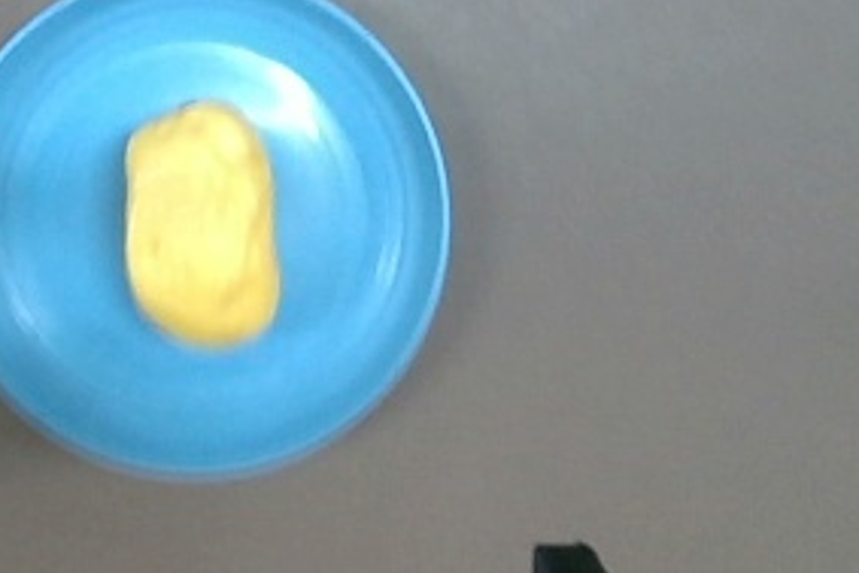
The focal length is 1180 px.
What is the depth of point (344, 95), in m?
0.467
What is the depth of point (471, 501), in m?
0.479
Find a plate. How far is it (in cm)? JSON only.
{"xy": [16, 322], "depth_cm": 46.2}
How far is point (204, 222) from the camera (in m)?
0.432
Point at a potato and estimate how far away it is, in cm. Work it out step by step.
Location: (204, 228)
Edge pixels: (203, 101), (203, 347)
Size in the image = 347 - 101 = 246 px
Real size ~ 9.3 cm
Distance from the camera = focal length * real size / size in the image = 1180 * 9.3 / 246 = 44.6 cm
